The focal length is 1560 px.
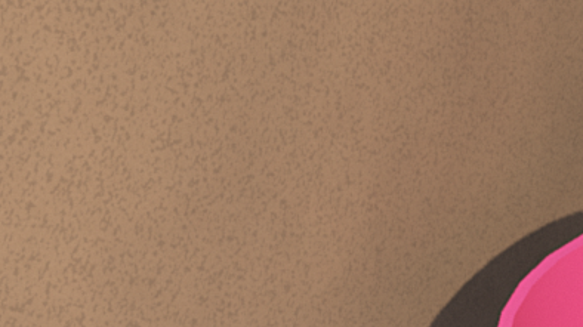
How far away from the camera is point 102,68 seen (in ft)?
0.848

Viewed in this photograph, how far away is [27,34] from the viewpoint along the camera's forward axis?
24.1 cm

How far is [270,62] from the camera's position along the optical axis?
30.1 centimetres

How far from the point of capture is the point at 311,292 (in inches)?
13.23

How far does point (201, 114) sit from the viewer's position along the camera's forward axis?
28.6 cm

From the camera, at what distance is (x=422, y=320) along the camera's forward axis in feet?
1.270
